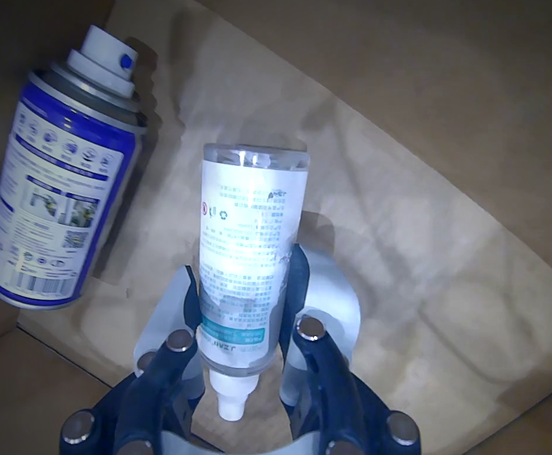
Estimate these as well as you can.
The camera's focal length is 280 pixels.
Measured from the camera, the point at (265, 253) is 0.11 meters away.
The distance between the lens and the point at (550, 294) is 0.15 meters.
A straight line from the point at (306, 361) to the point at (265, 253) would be 0.04 meters long.
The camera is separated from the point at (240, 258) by 0.11 meters.
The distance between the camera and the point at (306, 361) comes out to 0.08 meters.
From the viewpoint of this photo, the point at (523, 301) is 0.15 meters away.
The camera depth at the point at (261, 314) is 0.11 meters.
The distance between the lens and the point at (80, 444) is 0.06 meters.
